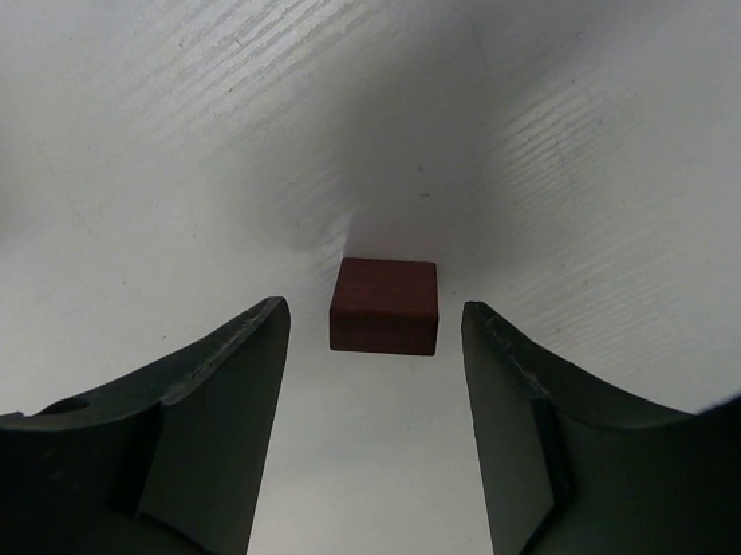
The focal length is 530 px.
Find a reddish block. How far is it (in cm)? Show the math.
Pixel: (386, 299)
Edge pixels: (331, 304), (437, 309)
Size in pixels = sqrt((437 - 331)^2 + (309 - 304)^2) = 106 px
Real size ≈ 2.9 cm
Distance = focal length * real size / size in pixels = 530 * 2.9 / 106 = 14.5 cm
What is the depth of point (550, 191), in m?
0.152
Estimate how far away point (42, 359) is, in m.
0.192
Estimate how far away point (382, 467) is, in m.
0.212
